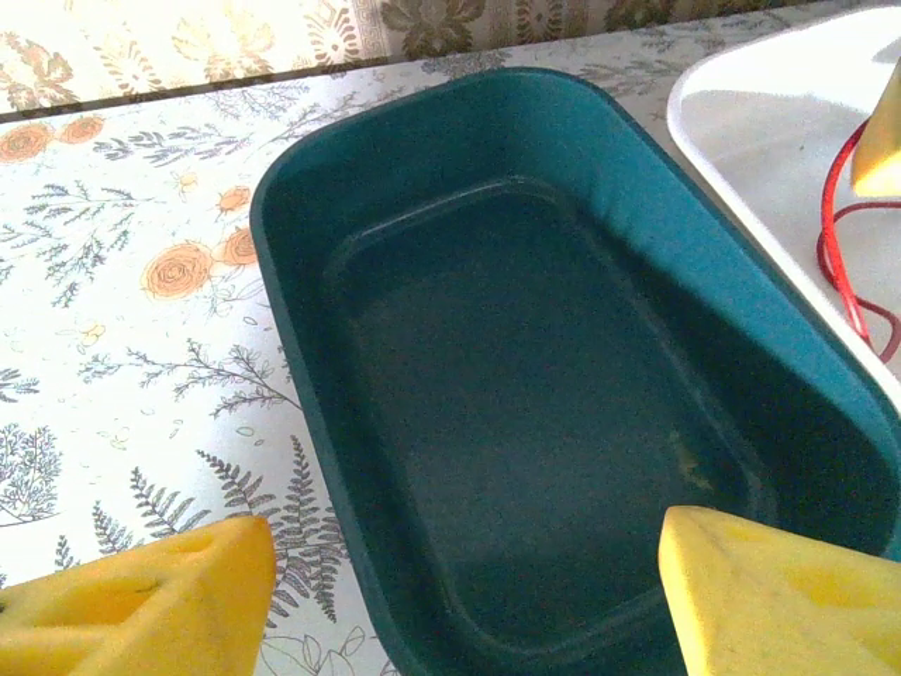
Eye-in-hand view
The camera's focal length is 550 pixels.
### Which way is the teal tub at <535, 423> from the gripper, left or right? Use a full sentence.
For alignment with the teal tub at <535, 423>, the direction of travel is right.

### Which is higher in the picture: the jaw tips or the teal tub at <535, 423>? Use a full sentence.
The teal tub at <535, 423> is higher in the picture.

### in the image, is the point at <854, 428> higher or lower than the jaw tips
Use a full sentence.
The point at <854, 428> is higher in the image.

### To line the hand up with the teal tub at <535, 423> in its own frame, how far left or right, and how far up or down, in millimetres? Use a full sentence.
The sideways and vertical offset from the gripper's axis to the teal tub at <535, 423> is 32 mm to the right and 62 mm down.

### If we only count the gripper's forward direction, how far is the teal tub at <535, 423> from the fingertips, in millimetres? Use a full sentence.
Counting only the direction the gripper points, the teal tub at <535, 423> is ahead of the jaw tips by 125 mm.

